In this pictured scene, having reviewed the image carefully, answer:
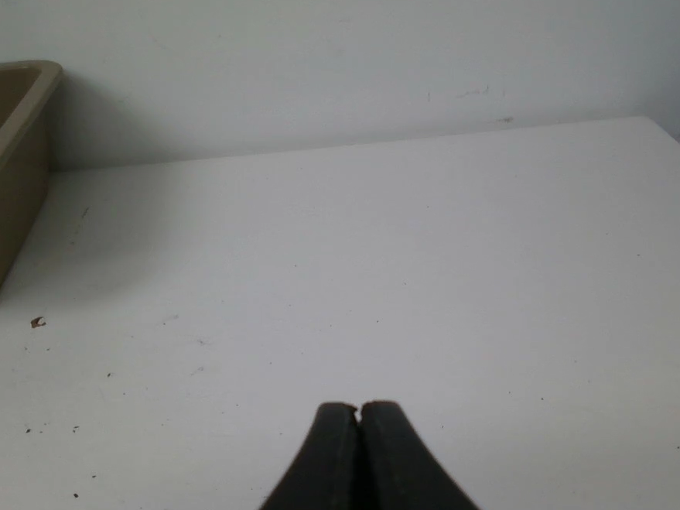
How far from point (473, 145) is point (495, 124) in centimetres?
4.1

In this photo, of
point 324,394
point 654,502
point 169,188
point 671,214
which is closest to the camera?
point 654,502

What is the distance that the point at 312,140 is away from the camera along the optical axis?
597 mm

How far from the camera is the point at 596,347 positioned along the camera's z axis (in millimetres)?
366

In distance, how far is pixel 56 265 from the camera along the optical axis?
46.3cm

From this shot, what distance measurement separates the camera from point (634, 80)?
592mm

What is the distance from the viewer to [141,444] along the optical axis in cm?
33.0

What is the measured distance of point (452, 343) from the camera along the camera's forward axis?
37.5cm

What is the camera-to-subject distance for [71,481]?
313mm

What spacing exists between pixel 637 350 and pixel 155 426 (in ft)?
0.806

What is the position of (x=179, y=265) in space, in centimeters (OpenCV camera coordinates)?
(-10.4, 0.7, 45.4)

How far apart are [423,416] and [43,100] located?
329 mm

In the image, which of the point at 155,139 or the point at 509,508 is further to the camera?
the point at 155,139

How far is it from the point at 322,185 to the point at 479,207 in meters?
0.120

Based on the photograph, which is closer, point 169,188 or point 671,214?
point 671,214

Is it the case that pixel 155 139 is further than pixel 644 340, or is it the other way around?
pixel 155 139

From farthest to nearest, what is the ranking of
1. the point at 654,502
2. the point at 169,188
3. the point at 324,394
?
the point at 169,188 → the point at 324,394 → the point at 654,502

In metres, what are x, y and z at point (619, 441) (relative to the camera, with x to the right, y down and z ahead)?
(0.125, 0.083, 0.313)

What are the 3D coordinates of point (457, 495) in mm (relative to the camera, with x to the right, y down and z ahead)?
(14, 29, 84)

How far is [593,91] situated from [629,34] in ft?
0.166

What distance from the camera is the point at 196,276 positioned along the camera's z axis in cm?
44.3

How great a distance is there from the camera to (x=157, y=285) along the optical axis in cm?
43.7

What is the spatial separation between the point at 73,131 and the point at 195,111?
0.100 m
